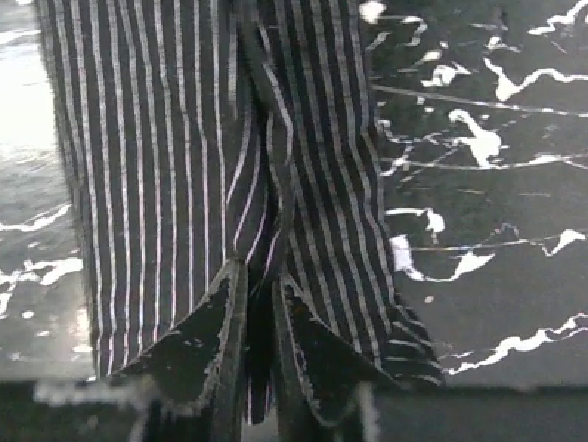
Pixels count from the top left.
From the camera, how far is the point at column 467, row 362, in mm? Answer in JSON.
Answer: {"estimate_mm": 216}
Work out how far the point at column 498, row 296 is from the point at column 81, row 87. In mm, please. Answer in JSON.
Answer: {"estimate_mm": 156}
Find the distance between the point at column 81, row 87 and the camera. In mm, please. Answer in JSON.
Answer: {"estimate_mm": 170}
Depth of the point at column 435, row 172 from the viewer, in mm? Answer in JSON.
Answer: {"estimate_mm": 189}
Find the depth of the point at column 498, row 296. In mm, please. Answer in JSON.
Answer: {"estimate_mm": 207}
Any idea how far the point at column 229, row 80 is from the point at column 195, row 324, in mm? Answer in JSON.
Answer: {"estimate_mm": 83}
